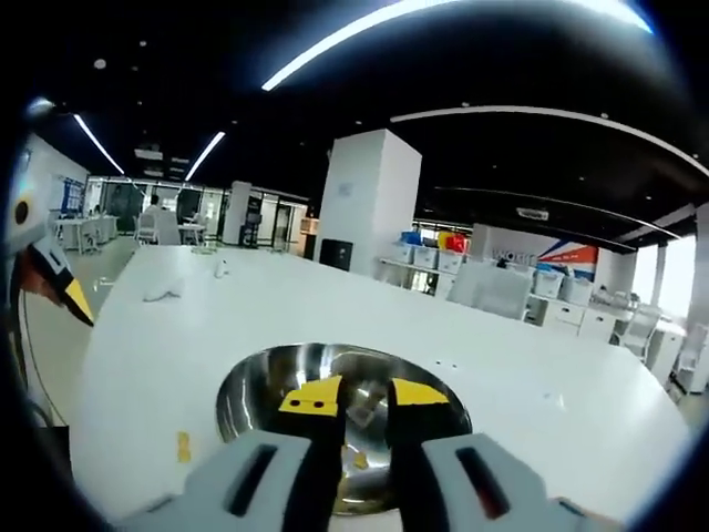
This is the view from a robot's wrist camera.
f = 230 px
Taking depth into account, what's the distance between the spot at pixel (321, 302) and the spot at pixel (373, 182)?
Answer:
about 2.53 meters
What distance separates the spot at pixel (349, 212) from the camera?
Answer:
about 3.15 meters
What's the range from the camera to the spot at pixel (320, 80)?
Answer:
about 2.04 meters
